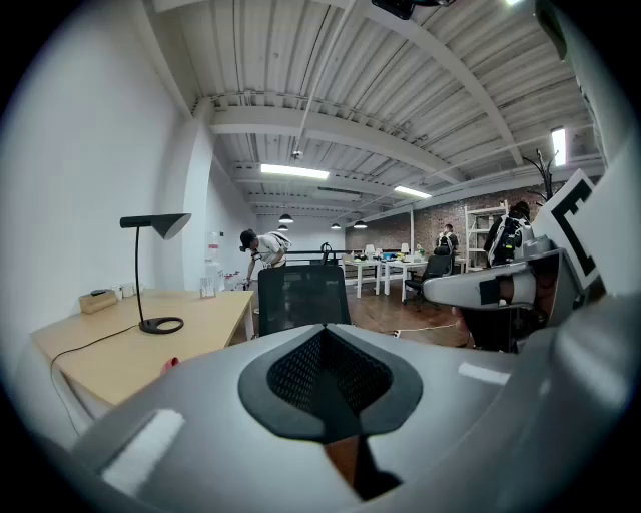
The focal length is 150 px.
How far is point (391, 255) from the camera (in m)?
3.579
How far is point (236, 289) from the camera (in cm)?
311.9
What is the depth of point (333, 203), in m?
5.027
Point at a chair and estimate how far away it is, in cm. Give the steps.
Pixel: (299, 296)
Edges: (258, 302), (345, 290)
Size in pixels = √((345 - 258)² + (302 - 290)²) = 88 px
True size ≈ 47.7 cm
Distance from the camera = focal length × true size / size in pixels = 150 × 47.7 / 88 = 81.3 cm
